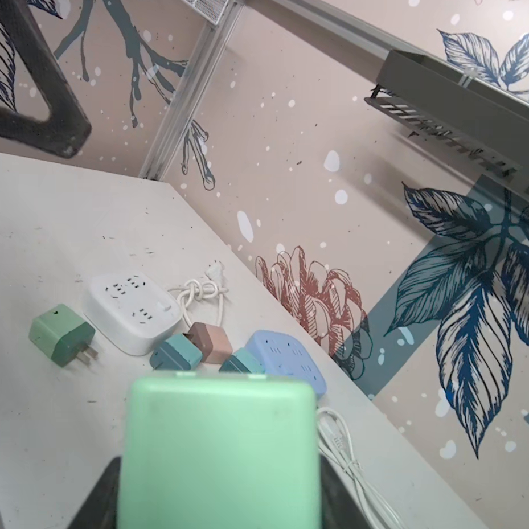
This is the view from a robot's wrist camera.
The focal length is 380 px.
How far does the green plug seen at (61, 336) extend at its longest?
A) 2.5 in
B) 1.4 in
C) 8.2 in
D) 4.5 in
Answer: A
